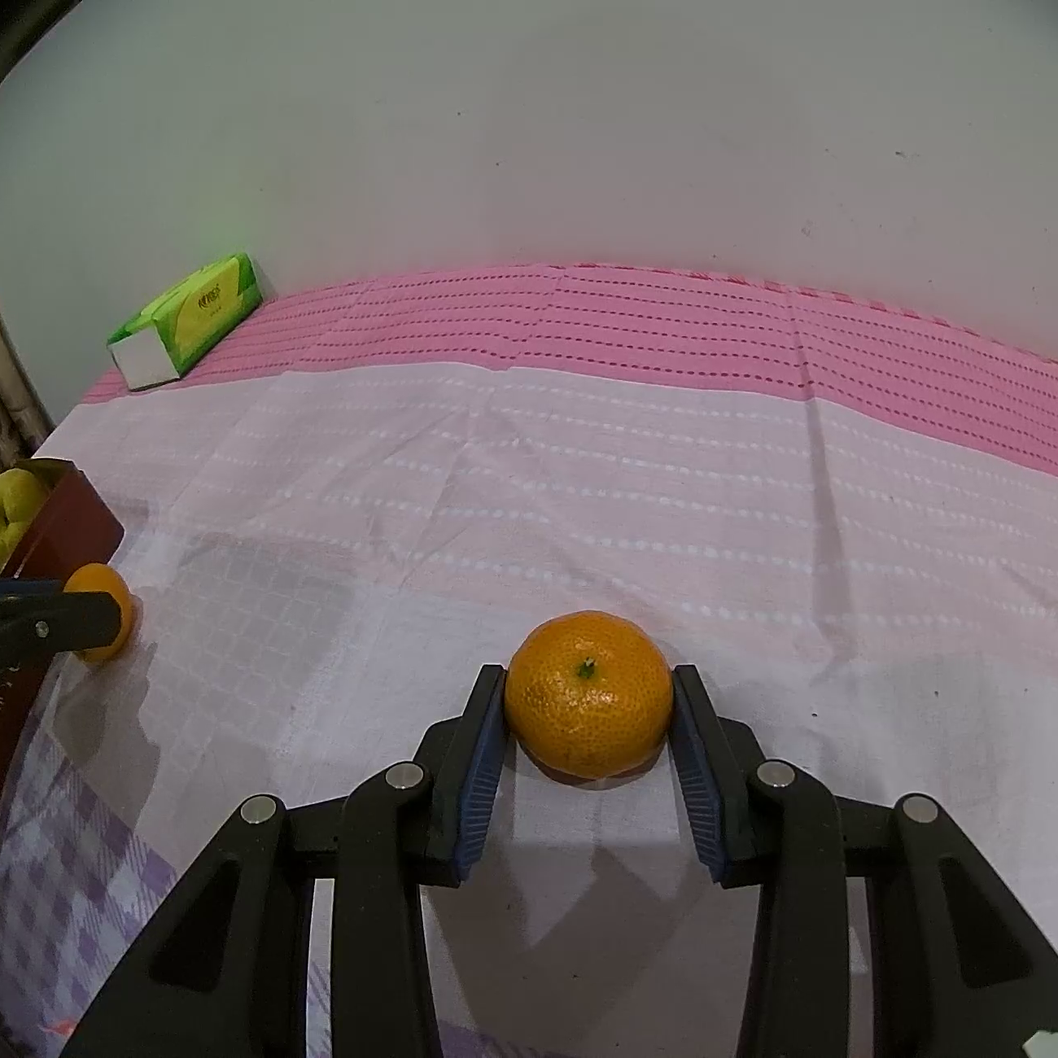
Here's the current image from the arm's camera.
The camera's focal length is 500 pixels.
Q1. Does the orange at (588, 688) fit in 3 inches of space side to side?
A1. yes

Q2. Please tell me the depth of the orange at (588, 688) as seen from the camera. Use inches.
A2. 3.9

